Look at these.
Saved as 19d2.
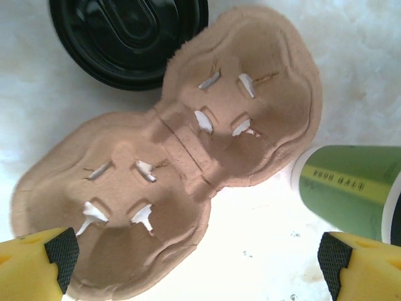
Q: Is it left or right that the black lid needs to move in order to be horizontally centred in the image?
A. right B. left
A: A
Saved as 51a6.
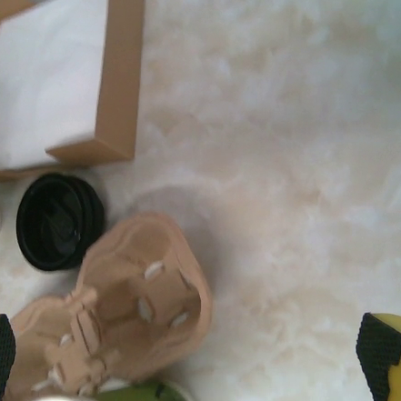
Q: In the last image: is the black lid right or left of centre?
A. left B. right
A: A
